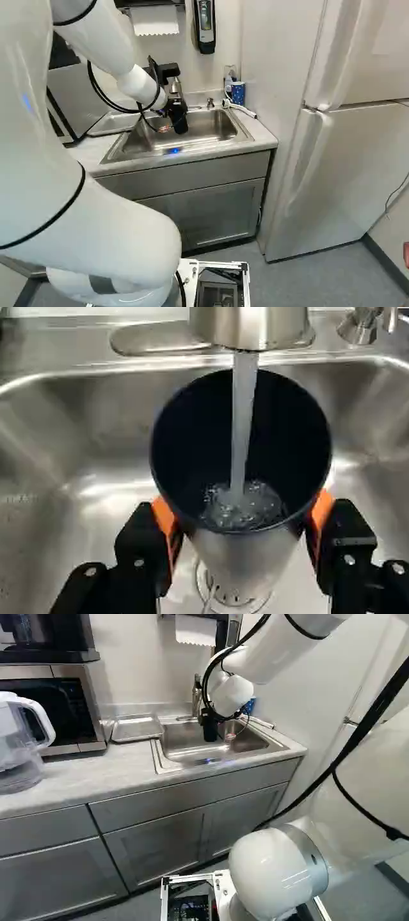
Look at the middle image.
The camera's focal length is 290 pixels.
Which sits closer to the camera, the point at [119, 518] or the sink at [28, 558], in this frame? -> Looking at the point at [119, 518] and the sink at [28, 558], the camera sits closer to the sink at [28, 558].
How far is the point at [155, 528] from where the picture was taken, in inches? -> The camera sees the point at [155, 528] at a depth of 5.6 inches.
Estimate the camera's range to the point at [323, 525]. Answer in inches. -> The distance between the lens and the point at [323, 525] is 5.5 inches.
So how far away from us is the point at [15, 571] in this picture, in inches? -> The point at [15, 571] appears at a camera distance of 14.4 inches.
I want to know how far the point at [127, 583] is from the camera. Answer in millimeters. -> Measured from the camera, the point at [127, 583] is 124 millimeters away.
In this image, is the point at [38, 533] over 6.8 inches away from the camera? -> Yes.
